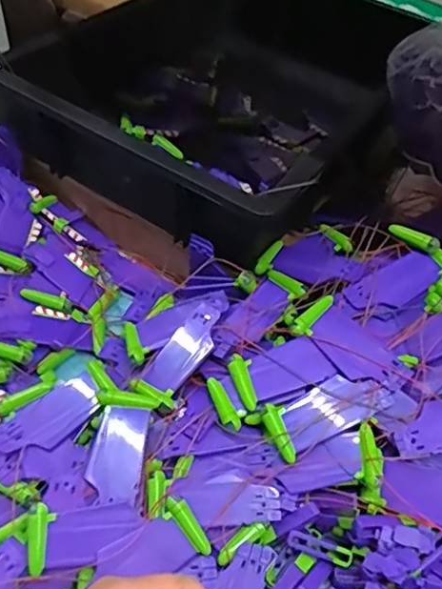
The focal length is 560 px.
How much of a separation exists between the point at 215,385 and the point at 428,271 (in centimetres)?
19.0

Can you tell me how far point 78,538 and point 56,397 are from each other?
0.103 m

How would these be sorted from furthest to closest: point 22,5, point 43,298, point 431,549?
point 22,5 > point 43,298 > point 431,549

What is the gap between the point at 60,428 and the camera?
0.407 meters

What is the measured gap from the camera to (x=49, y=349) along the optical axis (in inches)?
18.85

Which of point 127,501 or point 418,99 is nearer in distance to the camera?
point 127,501

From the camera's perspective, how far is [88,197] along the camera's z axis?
22.39 inches

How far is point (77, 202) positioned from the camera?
0.583 m

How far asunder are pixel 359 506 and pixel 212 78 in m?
0.529

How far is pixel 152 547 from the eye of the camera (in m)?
0.360

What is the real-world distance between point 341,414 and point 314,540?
91mm

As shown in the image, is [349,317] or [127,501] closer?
[127,501]

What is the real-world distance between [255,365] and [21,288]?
232 millimetres

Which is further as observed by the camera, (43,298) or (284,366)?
(43,298)

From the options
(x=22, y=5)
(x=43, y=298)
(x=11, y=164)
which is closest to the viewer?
(x=43, y=298)

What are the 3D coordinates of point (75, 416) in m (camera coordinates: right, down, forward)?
(-0.106, 0.089, 0.409)

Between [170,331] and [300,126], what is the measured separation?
325 millimetres

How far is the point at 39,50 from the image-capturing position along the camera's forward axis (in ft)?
1.830

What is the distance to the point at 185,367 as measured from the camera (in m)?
0.428

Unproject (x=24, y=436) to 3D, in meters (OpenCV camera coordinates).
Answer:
(-0.142, 0.102, 0.404)

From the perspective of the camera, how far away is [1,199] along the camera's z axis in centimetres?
55.9

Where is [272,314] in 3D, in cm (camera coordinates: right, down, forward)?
(4.1, 1.6, 44.5)

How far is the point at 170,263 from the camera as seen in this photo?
0.526m
